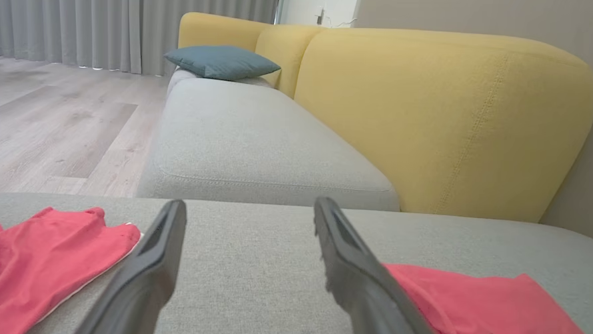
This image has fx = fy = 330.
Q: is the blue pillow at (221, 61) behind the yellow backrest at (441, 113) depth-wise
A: Yes
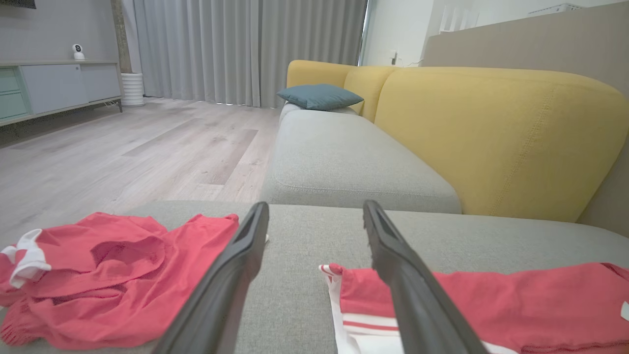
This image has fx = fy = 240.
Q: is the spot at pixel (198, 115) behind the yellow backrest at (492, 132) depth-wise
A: Yes
